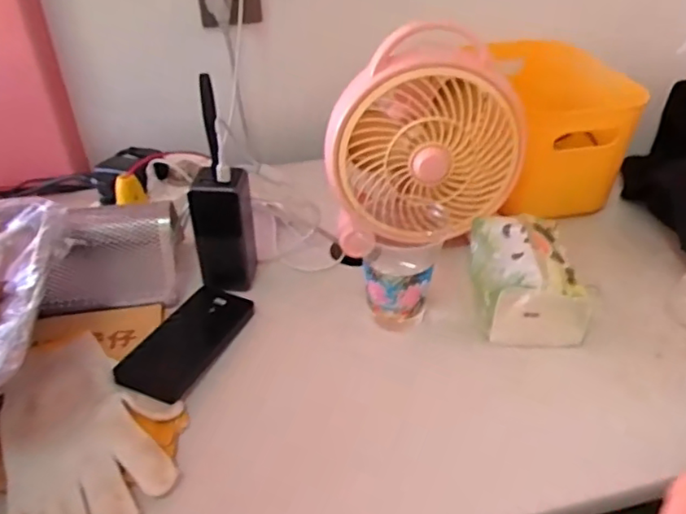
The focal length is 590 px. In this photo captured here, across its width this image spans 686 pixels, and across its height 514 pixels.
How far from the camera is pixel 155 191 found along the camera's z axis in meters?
0.751

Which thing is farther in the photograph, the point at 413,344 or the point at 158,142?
the point at 158,142

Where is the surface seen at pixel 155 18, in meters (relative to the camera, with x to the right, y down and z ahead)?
(-0.328, -0.418, 1.022)

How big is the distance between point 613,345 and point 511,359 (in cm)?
9.8

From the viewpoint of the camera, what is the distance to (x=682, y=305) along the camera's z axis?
1.878ft

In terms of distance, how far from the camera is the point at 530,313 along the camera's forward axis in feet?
1.833

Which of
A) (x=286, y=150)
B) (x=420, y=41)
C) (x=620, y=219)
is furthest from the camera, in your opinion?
(x=286, y=150)

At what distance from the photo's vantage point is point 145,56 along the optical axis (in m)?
1.014

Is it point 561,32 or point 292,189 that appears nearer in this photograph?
point 292,189

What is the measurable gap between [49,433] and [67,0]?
613 mm

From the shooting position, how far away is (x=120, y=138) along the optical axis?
100.2 cm

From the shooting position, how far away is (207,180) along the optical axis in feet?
1.947

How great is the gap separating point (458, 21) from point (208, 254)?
32.55 inches

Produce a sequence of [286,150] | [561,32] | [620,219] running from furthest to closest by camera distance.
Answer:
[561,32]
[286,150]
[620,219]

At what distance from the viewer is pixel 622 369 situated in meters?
0.561

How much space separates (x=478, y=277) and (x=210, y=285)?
0.942ft

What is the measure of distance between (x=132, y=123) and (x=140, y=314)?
53.6cm

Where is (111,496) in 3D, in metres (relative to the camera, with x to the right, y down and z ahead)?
(-0.172, 0.178, 0.432)

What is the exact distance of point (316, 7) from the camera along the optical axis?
956mm

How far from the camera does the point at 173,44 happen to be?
3.530ft

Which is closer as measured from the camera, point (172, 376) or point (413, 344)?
point (172, 376)

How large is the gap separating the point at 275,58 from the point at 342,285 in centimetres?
44.4

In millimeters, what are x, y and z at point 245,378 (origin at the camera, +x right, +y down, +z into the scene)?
(-92, 114, 550)
